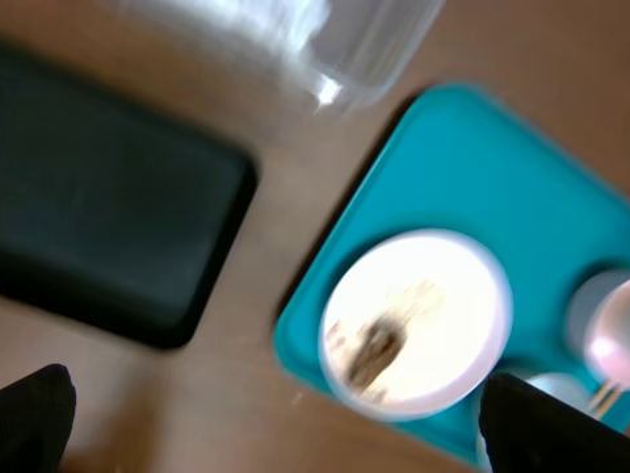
State whether the teal tray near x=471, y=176 appears left or right of the gripper.
=> right
How much reach is still needed along the approach axis to get level with the teal tray? A rough figure will do.
=> approximately 31 cm
